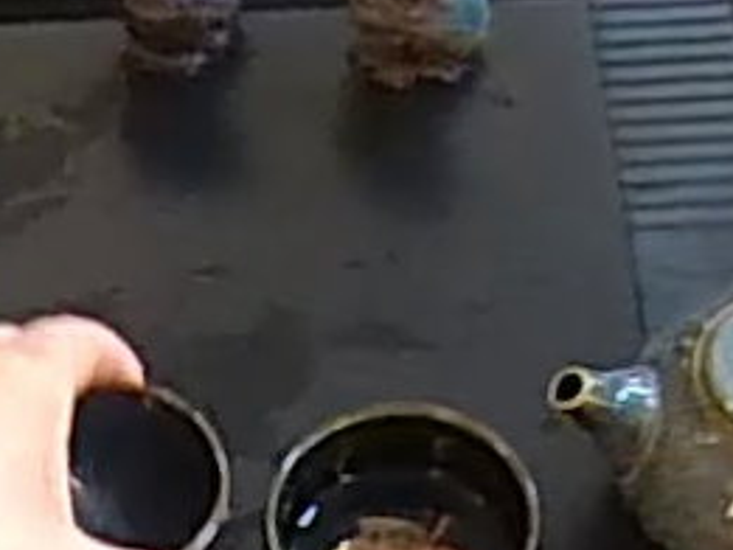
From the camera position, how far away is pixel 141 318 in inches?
22.44

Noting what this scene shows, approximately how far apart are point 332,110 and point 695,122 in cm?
13.3

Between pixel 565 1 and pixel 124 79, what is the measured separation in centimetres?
16.7

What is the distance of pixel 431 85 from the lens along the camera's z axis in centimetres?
64.7

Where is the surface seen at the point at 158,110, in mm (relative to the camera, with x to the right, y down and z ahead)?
(-80, -63, 685)

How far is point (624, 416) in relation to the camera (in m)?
0.487

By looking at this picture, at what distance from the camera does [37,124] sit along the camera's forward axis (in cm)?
64.0

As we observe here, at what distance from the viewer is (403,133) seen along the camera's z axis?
2.184 feet

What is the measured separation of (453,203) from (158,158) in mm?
120

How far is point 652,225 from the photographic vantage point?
0.605m

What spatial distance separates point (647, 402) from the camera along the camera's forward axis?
1.588ft

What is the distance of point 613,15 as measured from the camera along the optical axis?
0.667 meters

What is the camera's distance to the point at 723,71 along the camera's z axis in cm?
65.4

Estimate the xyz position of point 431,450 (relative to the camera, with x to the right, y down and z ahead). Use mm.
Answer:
(18, 49, 490)

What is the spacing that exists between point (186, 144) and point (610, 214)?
174 millimetres

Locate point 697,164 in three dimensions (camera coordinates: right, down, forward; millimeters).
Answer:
(113, -37, 622)
